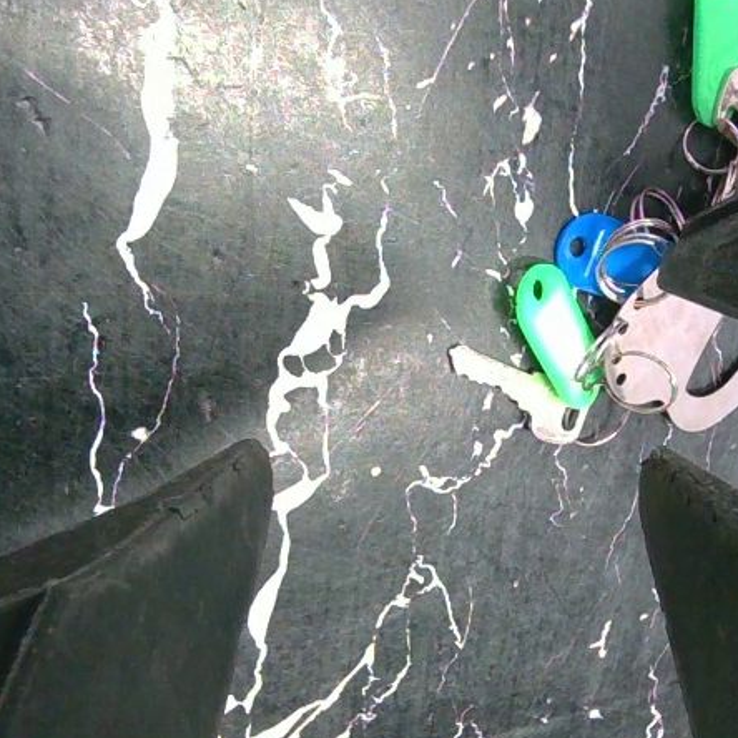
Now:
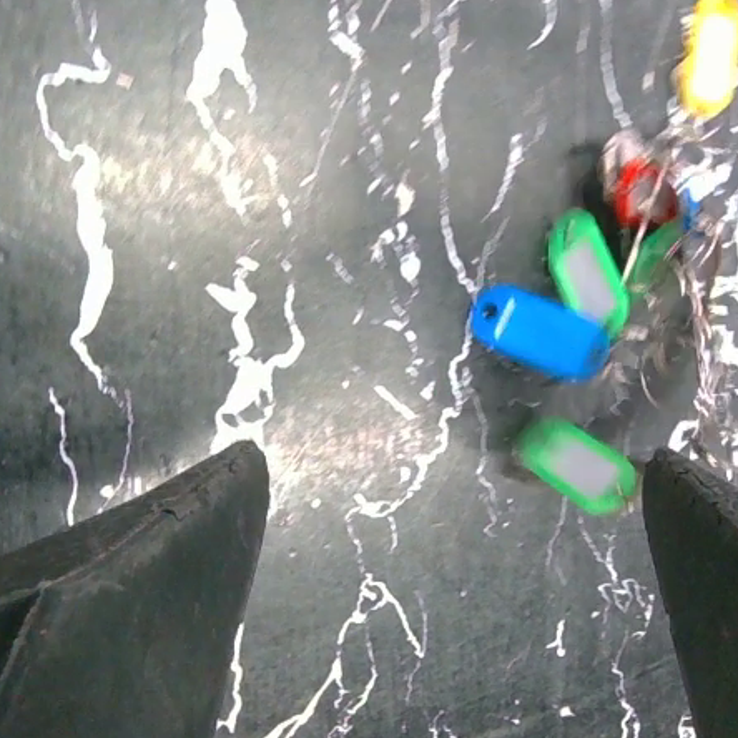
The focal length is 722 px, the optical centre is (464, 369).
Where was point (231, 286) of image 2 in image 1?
[317, 203]
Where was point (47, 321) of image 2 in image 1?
[89, 217]
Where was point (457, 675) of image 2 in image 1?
[494, 669]
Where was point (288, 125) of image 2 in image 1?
[413, 8]
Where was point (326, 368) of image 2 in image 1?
[412, 316]
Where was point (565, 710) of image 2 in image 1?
[595, 712]
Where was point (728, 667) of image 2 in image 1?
on the gripper
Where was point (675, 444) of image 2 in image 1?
out of view
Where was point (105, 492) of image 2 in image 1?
[137, 435]
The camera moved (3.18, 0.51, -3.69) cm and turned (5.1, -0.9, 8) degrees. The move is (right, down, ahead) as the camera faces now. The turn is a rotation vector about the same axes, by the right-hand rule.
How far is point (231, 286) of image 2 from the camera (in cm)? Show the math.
In image 1: (317, 203)
Lens distortion: small
With the camera's turn undone = (317, 203) rotated by (-5.1, 0.9, -8) degrees = (314, 290)
Parallax in x = 314 - 231 = 83 px
Pixels from centre = 314 - 464 = -150 px
Depth = (focal length * move right - pixels from centre * move ahead) / parallax = (722 * 3.18 - (-150) * (-3.69)) / 83 = (2295.96 - 553.5) / 83 = 1742.46 / 83 = 21.0 cm
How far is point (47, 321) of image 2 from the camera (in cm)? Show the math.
In image 1: (89, 217)
Lens distortion: small
With the camera's turn undone = (89, 217) rotated by (-5.1, 0.9, -8) degrees = (95, 335)
Parallax in x = 95 - 47 = 48 px
Pixels from centre = 95 - 464 = -369 px
Depth = (focal length * move right - pixels from centre * move ahead) / parallax = (722 * 3.18 - (-369) * (-3.69)) / 48 = (2295.96 - 1361.61) / 48 = 934.35 / 48 = 19.5 cm
